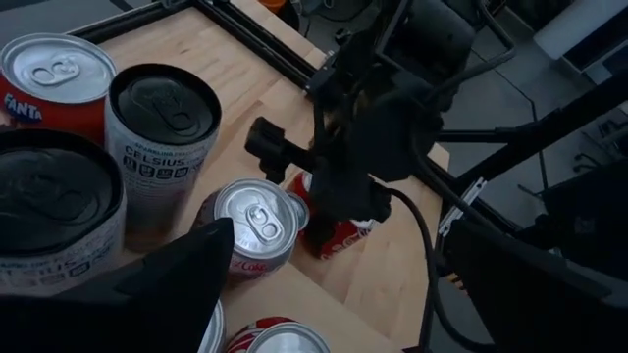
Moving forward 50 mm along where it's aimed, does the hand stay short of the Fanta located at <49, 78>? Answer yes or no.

yes

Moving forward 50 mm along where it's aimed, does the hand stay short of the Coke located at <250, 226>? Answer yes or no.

yes

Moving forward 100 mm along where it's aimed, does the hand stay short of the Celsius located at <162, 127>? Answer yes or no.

no

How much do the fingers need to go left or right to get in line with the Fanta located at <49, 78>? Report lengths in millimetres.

left by 158 mm

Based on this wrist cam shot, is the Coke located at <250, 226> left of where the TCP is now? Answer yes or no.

yes

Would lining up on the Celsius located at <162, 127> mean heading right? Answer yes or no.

no

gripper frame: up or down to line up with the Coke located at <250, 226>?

down

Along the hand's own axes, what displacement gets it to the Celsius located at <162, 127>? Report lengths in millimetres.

left by 87 mm, up by 26 mm, forward by 59 mm

